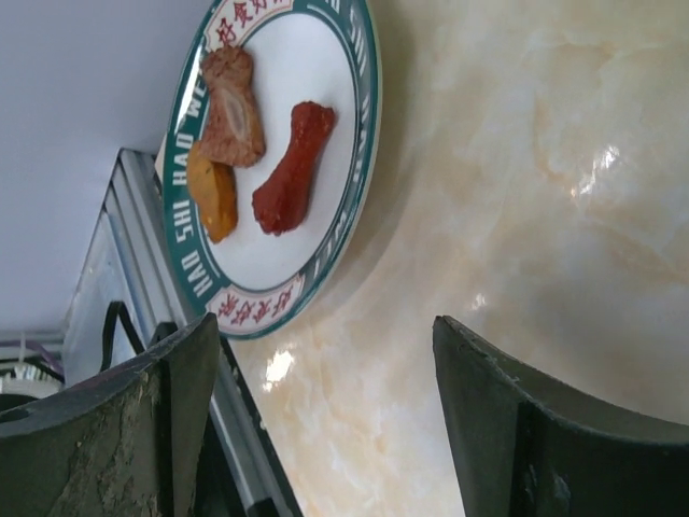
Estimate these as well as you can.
> State which side of the image the plate at (251, 277) should be moved toward to align with the gripper. Format: JSON
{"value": "right"}
> Would the gripper's fingertips be short of the food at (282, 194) after a 18 centimeters push forward? Format: JSON
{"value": false}
> Judging by the picture, is the food right of the gripper or left of it? Format: JSON
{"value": "left"}
> Would the fingertips undershoot the plate at (251, 277) if the gripper advanced 20 centimeters? Format: JSON
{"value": false}
> On screen, relative to the plate at (251, 277), is the food up or down? Format: JSON
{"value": "up"}
